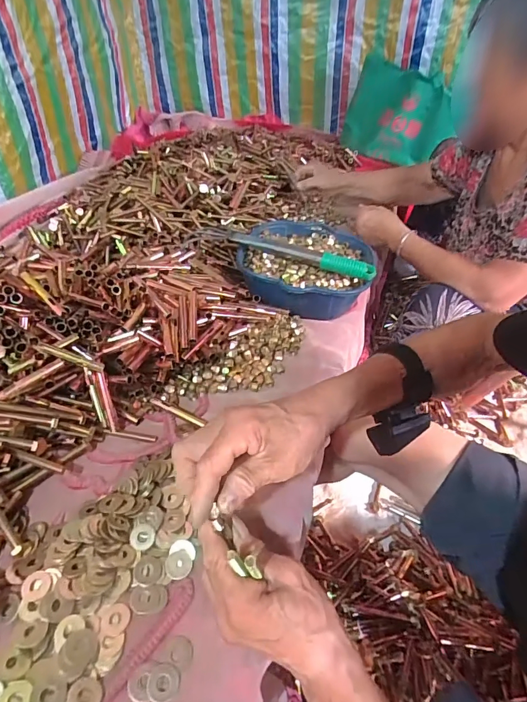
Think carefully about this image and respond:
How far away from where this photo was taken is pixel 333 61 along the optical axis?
133.9cm

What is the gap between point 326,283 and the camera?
66.4 centimetres

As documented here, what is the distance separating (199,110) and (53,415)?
1.386m

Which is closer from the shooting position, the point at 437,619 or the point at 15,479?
the point at 15,479

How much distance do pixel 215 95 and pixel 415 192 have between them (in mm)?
820

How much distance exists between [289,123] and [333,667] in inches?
62.81

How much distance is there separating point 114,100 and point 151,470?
4.391 ft

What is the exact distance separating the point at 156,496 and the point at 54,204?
86.1cm

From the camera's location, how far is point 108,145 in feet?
4.434

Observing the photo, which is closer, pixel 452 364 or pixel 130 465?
pixel 452 364

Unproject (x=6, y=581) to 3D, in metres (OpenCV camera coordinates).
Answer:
(-0.237, 0.213, 0.379)

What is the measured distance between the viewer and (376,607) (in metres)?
0.641

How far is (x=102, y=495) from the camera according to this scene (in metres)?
0.444

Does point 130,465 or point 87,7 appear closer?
point 130,465

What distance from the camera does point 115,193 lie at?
2.966 feet

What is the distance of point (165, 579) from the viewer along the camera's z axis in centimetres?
38.4

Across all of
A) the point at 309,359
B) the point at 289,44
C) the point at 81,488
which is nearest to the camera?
the point at 81,488

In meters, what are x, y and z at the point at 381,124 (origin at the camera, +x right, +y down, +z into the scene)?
(0.374, -0.715, 1.298)

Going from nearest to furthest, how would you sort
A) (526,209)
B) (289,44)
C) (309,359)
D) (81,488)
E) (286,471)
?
(286,471) < (81,488) < (309,359) < (526,209) < (289,44)

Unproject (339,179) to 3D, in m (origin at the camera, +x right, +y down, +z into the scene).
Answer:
(0.180, -0.406, 0.973)

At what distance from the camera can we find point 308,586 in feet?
1.079

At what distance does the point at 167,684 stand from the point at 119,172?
3.813ft

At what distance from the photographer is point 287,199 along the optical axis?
104.5 centimetres
